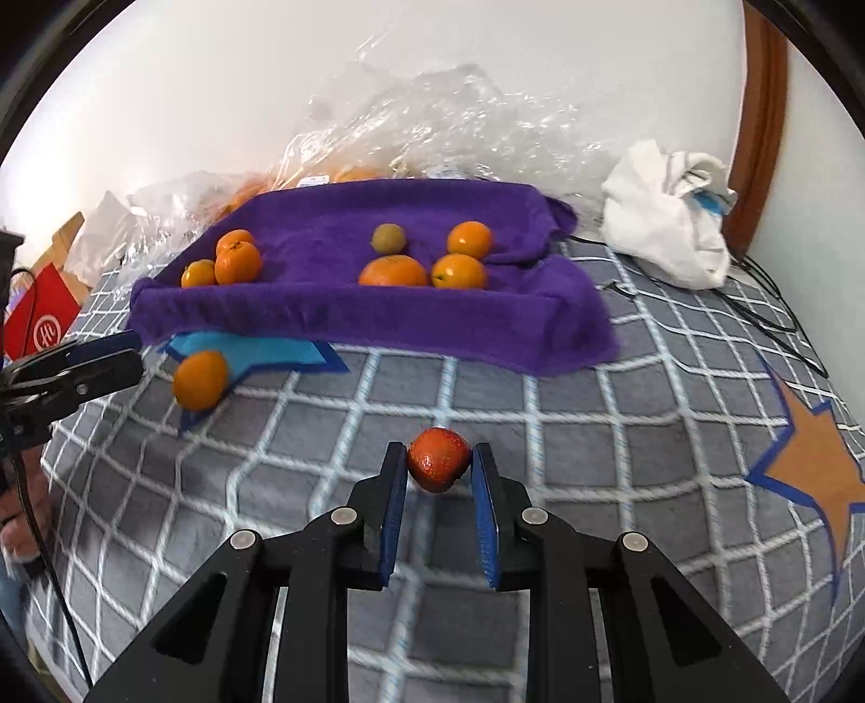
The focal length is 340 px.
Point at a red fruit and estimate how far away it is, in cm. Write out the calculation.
Pixel: (437, 459)
Edge pixels: (414, 481), (460, 435)
Size in the image = √((460 − 414)² + (481 − 435)²) = 65 px
True size ≈ 2.2 cm
Depth = focal length × true size / size in the image = 340 × 2.2 / 65 = 11.5 cm
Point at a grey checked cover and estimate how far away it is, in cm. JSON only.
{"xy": [486, 400], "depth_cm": 16.2}
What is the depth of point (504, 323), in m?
0.164
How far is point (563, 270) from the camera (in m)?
0.174
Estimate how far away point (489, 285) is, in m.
0.216
